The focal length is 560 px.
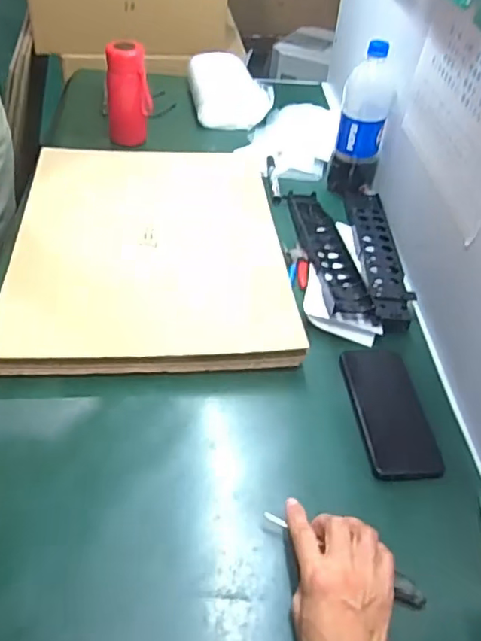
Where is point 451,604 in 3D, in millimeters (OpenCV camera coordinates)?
(188, 253, 541)

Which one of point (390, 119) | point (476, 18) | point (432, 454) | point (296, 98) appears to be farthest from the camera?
point (296, 98)

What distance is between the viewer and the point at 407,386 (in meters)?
0.704

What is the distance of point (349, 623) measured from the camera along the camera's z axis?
47.0 centimetres

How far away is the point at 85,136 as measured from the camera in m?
1.064

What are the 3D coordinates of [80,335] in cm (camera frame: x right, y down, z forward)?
(-19.6, 1.8, 68.1)

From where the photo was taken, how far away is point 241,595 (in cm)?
52.3

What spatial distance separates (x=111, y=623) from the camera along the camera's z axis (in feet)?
1.621

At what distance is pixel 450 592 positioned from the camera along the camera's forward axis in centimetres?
54.7

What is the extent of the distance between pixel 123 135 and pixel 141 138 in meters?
0.034

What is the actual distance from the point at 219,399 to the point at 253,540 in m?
0.164

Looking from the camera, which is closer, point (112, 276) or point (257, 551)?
point (257, 551)

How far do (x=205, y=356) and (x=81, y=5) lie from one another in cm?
103.4

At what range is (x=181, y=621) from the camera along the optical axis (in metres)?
0.506

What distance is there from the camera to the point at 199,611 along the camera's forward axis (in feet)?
1.682

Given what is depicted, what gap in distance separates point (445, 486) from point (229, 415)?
0.778 ft

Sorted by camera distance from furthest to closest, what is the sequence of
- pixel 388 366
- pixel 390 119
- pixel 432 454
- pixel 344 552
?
pixel 390 119 > pixel 388 366 > pixel 432 454 > pixel 344 552

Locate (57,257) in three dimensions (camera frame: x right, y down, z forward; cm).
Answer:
(-25.0, -8.6, 75.3)

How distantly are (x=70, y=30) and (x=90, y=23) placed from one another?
52 mm

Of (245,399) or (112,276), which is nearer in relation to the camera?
(245,399)

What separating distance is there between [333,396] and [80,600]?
34.4cm

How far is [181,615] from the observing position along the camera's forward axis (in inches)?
20.04

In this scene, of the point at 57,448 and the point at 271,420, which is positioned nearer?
the point at 57,448
